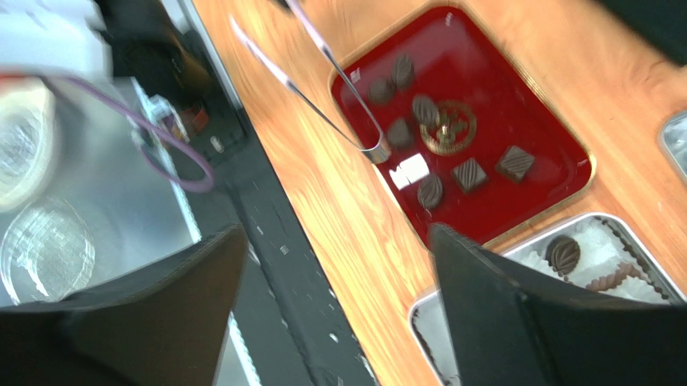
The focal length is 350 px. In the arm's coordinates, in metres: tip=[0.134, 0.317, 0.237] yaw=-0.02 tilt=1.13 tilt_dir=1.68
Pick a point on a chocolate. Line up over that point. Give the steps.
Chocolate: at (468, 173)
Where the gripper would land: (397, 255)
Offset right in the picture ≈ 0.073 m
Offset up in the picture ≈ 0.073 m
Picture right, in the arm's axes = (cos(yaw), sin(yaw)) = (cos(-0.02), sin(-0.02)) = (1.000, -0.020)
Picture up, in the arm's axes = (-sin(yaw), cos(yaw)) = (0.020, 1.000)
Move = offset right × picture right + offset up × picture up = 0.073 × (1.000, -0.020) + 0.073 × (0.020, 1.000) = (0.074, 0.072) m
New position = tip + move = (0.134, 0.317) + (0.074, 0.072) = (0.208, 0.389) m
Length of the move = √(0.074² + 0.072²) = 0.103 m
Lined up already (within 0.02 m)? 0.103 ≥ 0.02, so no
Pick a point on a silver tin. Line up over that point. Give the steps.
Silver tin: at (662, 280)
Where the gripper would land: (397, 255)
Offset right in the picture ≈ 0.198 m
Offset up in the picture ≈ -0.024 m
Picture right, in the arm's axes = (cos(yaw), sin(yaw)) = (cos(-0.02), sin(-0.02)) = (1.000, -0.020)
Picture up, in the arm's axes = (-sin(yaw), cos(yaw)) = (0.020, 1.000)
Move = offset right × picture right + offset up × picture up = 0.198 × (1.000, -0.020) + (-0.024) × (0.020, 1.000) = (0.198, -0.028) m
New position = tip + move = (0.134, 0.317) + (0.198, -0.028) = (0.332, 0.289) m
Length of the move = √(0.198² + (-0.028)²) = 0.200 m
Lined up already (within 0.02 m)? 0.200 ≥ 0.02, so no
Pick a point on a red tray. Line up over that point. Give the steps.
Red tray: at (466, 74)
Where the gripper would land: (397, 255)
Offset right in the picture ≈ 0.080 m
Offset up in the picture ≈ 0.182 m
Picture right, in the arm's axes = (cos(yaw), sin(yaw)) = (cos(-0.02), sin(-0.02)) = (1.000, -0.020)
Picture up, in the arm's axes = (-sin(yaw), cos(yaw)) = (0.020, 1.000)
Move = offset right × picture right + offset up × picture up = 0.080 × (1.000, -0.020) + 0.182 × (0.020, 1.000) = (0.084, 0.180) m
New position = tip + move = (0.134, 0.317) + (0.084, 0.180) = (0.218, 0.497) m
Length of the move = √(0.084² + 0.180²) = 0.199 m
Lined up already (within 0.02 m)? 0.199 ≥ 0.02, so no
